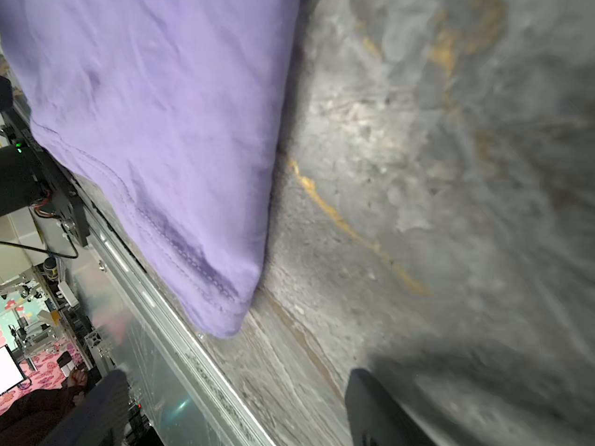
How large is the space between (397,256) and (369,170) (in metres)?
0.020

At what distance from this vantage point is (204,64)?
0.072 m

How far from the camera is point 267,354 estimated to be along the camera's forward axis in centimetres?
14.4

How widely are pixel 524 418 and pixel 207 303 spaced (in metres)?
0.094

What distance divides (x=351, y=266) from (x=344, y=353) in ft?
0.113

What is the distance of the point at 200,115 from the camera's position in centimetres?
8.2

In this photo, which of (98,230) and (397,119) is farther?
(98,230)

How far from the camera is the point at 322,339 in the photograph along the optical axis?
0.113 metres

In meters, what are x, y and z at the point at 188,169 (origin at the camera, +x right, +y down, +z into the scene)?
(-0.037, -0.017, 0.100)

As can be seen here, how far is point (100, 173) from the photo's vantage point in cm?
14.2

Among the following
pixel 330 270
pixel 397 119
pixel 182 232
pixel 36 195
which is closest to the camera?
pixel 397 119

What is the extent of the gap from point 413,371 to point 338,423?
54 mm

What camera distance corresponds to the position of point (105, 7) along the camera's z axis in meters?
0.081

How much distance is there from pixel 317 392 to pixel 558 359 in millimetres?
84

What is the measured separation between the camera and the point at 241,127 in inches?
3.10

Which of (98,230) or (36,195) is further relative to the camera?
(36,195)

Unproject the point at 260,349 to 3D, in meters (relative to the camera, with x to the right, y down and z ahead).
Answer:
(-0.018, 0.055, 0.147)

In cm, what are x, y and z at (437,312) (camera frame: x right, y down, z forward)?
(3.1, 1.9, 8.0)

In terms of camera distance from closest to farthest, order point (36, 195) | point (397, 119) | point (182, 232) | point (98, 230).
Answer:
point (397, 119)
point (182, 232)
point (98, 230)
point (36, 195)

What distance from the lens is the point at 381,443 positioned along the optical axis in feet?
0.270

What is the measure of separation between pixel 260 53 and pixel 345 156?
0.029 m

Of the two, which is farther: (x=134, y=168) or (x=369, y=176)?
(x=134, y=168)

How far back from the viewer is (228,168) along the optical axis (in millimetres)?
89
